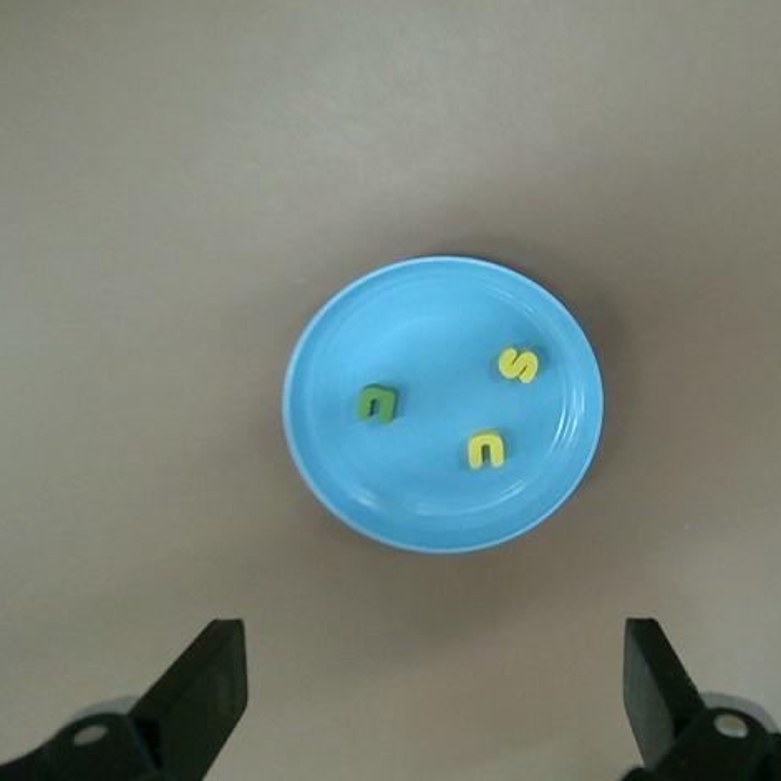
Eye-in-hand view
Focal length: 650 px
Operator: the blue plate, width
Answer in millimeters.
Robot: I'd estimate 199 millimetres.
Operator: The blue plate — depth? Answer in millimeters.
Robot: Roughly 405 millimetres.
